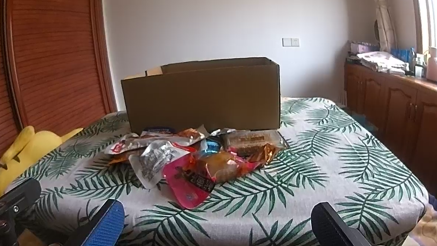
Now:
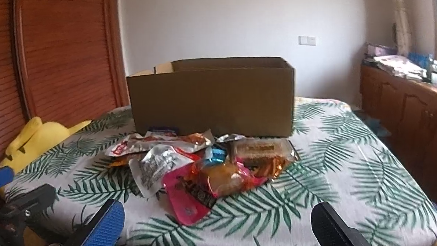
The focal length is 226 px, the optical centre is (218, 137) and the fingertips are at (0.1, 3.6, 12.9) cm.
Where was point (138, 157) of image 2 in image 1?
[137, 153]
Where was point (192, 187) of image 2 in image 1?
[191, 175]
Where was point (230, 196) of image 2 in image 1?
[227, 182]
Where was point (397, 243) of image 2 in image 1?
[387, 212]
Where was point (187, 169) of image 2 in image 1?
[185, 160]
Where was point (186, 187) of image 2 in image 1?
[185, 176]
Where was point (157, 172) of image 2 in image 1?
[157, 164]
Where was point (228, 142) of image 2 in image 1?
[220, 135]
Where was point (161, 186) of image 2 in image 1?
[161, 177]
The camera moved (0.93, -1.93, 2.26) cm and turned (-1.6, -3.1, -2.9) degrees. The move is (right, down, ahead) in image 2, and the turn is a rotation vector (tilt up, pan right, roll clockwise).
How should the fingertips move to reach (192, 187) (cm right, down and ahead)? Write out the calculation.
Match in image 1: (191, 175)
Lens distortion: small
Corrected for the turn = (191, 175) rotated by (1.6, 3.1, 2.9) degrees = (202, 167)
Disparity in y = 167 - 187 = -20 px
Pixels from centre = 167 - 137 = 30 px
Depth = (focal length * move down - pixels from centre * move ahead) / disparity = (226 * (-1.93) - 30 * 2.26) / (-20) = (-436.18 - 67.8) / (-20) = -503.98 / (-20) = 25.2 cm
Right of the camera = (x - centre x) * depth / focal length = (192 - 218) * 25.2 / 226 = -2.9 cm
Down from the camera = (y - centre y) * depth / focal length = (187 - 137) * 25.2 / 226 = 5.6 cm
From the fingertips = (right, down, depth) - fingertips = (-2.9, 5.6, 25.2) - (0.1, 3.6, 12.9) = (-3.0, 2.0, 12.3) cm
Between the fingers? no
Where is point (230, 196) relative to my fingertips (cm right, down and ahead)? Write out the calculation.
Match in image 1: (227, 182)
Lens distortion: small
Corrected for the turn = (227, 182) rotated by (1.6, 3.1, 2.9) degrees = (237, 176)
Disparity in y = 176 - 196 = -20 px
Pixels from centre = 176 - 137 = 39 px
Depth = (focal length * move down - pixels from centre * move ahead) / disparity = (226 * (-1.93) - 39 * 2.26) / (-20) = (-436.18 - 88.14) / (-20) = -524.32 / (-20) = 26.2 cm
Right of the camera: about 1.4 cm
Down from the camera: about 7.0 cm
From the fingertips = (right, down, depth) - fingertips = (1.4, 7.0, 26.2) - (0.1, 3.6, 12.9) = (1.3, 3.4, 13.3) cm
Between the fingers? no
